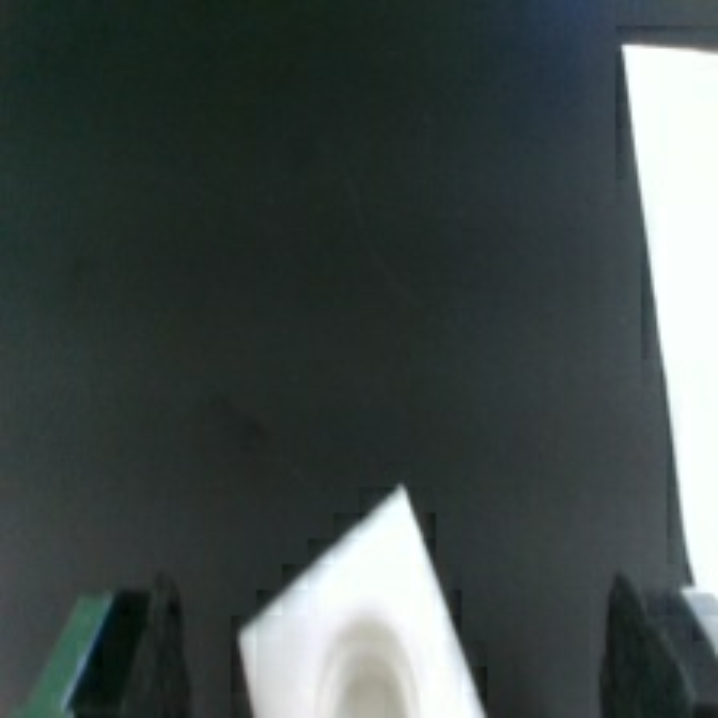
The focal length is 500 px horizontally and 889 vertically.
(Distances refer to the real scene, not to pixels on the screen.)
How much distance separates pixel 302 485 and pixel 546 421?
6.0cm

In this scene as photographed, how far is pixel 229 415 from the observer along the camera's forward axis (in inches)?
5.21

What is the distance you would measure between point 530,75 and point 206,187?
0.108m

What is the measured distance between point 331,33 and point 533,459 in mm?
114

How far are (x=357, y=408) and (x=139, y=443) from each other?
57 millimetres

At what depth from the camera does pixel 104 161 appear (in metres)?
0.169

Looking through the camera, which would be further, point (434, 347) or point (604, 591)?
point (434, 347)

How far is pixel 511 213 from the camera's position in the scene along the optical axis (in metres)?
0.148

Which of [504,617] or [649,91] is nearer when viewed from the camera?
[504,617]

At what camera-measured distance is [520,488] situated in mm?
119

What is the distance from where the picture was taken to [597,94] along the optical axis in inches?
6.39

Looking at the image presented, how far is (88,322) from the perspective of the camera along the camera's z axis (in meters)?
0.146

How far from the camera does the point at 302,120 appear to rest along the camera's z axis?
0.555 feet

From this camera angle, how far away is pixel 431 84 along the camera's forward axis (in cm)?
17.0

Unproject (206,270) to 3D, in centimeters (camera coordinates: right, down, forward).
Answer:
(-4.7, -1.4, 15.0)

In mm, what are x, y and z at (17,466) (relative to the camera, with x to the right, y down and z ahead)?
(-90, 16, 132)

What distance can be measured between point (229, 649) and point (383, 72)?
0.382 feet

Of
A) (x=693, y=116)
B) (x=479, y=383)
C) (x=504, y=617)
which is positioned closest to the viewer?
(x=504, y=617)

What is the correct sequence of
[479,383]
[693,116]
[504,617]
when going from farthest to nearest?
1. [693,116]
2. [479,383]
3. [504,617]

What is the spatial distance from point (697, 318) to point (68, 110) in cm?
20.2

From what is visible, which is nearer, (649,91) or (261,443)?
(261,443)

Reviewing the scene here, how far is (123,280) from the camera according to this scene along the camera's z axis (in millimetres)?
151

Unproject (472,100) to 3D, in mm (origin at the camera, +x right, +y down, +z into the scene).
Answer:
(35, -46, 166)
